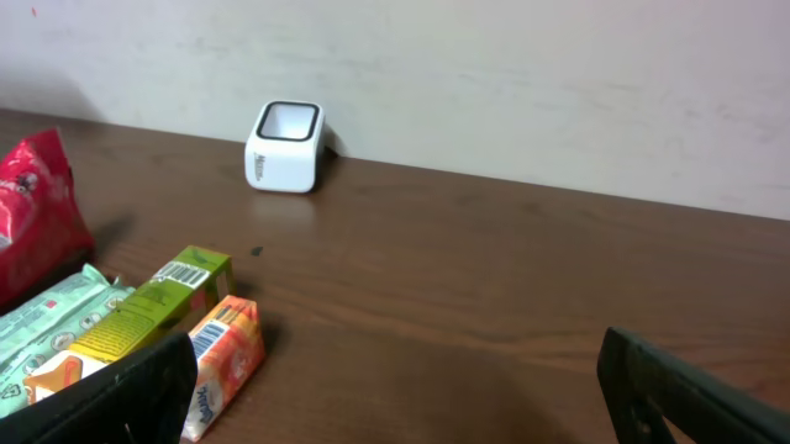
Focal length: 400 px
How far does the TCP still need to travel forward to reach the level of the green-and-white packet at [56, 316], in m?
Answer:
0.141 metres
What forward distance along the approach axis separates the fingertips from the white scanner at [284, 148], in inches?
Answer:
15.9 inches
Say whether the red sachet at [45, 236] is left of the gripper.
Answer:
Yes
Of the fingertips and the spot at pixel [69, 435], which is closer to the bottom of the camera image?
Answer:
The spot at pixel [69, 435]
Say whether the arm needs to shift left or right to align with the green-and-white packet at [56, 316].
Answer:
Left
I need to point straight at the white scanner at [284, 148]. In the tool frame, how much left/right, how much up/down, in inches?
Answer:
Left by 5.2 inches and down by 2.0 inches
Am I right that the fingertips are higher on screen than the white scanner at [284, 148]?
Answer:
No
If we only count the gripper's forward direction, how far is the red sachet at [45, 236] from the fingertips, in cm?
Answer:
20.8 centimetres
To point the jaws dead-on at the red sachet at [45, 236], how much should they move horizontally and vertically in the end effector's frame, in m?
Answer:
Left by 0.277 metres and down by 0.071 metres
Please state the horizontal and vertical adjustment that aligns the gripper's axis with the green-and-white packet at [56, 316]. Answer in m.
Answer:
Left by 0.225 metres and down by 0.097 metres
